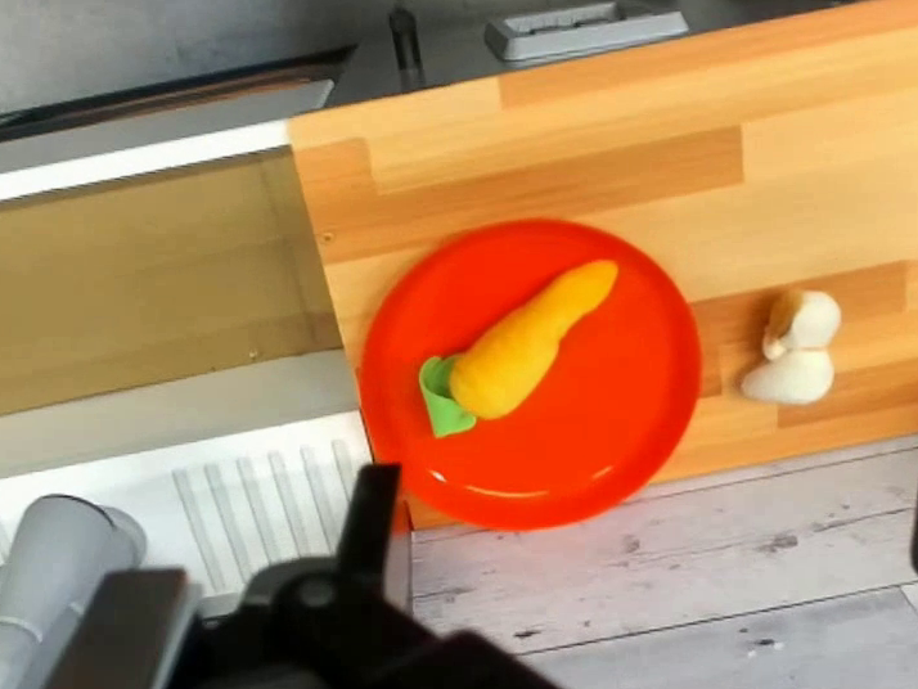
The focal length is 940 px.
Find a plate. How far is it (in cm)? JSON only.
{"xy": [607, 427], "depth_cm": 55.4}
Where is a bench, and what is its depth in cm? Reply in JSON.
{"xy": [867, 183], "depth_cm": 51.8}
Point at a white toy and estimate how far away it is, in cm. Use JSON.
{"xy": [796, 374], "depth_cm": 54.1}
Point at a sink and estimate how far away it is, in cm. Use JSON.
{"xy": [133, 423], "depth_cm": 58.8}
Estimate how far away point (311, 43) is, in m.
1.01
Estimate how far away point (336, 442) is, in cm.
56.5
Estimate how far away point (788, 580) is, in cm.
50.5
